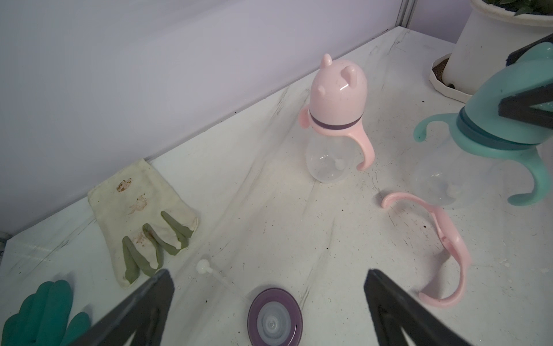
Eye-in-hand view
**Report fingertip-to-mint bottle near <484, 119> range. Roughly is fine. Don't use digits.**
twenty-five centimetres

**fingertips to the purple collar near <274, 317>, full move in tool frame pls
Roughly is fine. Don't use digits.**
right by zero centimetres, down by sixteen centimetres, forward by seven centimetres

